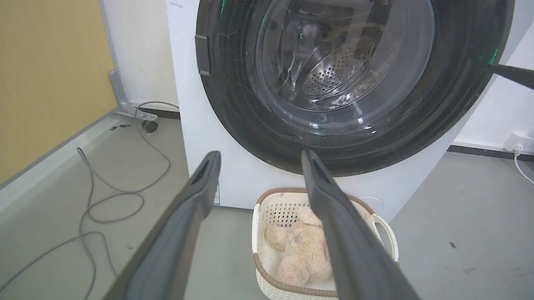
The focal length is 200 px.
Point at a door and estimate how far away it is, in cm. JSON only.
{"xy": [233, 104], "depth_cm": 39.3}
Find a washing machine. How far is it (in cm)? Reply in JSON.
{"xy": [187, 125], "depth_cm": 46.3}
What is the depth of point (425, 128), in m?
0.390
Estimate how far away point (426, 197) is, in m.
0.783
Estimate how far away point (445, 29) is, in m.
0.316
